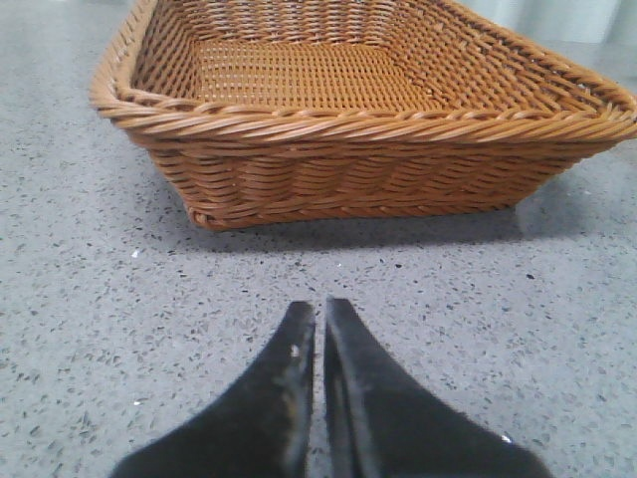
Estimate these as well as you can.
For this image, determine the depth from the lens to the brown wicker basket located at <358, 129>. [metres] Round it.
0.18
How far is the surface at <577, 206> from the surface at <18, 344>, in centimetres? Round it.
27
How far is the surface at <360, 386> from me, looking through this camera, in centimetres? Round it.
7
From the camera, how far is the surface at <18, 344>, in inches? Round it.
6
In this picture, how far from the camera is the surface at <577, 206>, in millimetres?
275
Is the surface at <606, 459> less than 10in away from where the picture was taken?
yep
